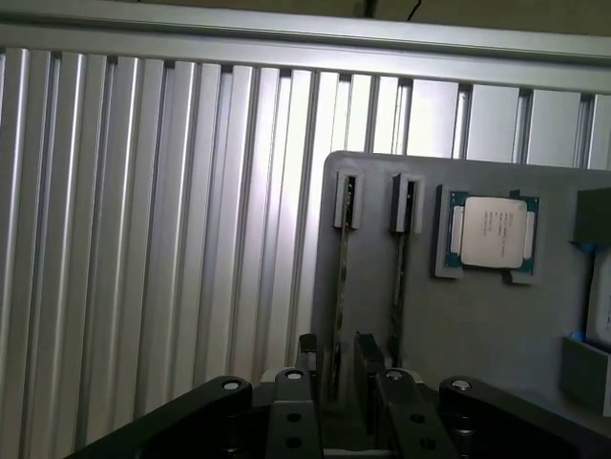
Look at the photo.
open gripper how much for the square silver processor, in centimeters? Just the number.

3.8

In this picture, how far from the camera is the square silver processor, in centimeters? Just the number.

22.5

